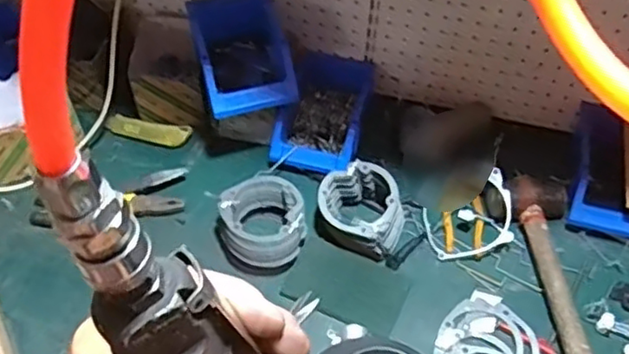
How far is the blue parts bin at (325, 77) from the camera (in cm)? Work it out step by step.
Edges: (337, 56), (305, 170)
Actual size ≈ 17.2 cm
Size in the image = √((337 - 305)² + (170 - 56)²) = 118 px
Focal length ≈ 650 px
Depth = focal length · actual size / size in the image = 650 · 17.2 / 118 = 94.7 cm
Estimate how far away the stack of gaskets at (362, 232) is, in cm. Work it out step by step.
Edges: (365, 161), (365, 256)
Actual size ≈ 12.5 cm
Size in the image = 256 - 161 = 95 px
Depth = focal length · actual size / size in the image = 650 · 12.5 / 95 = 85.5 cm
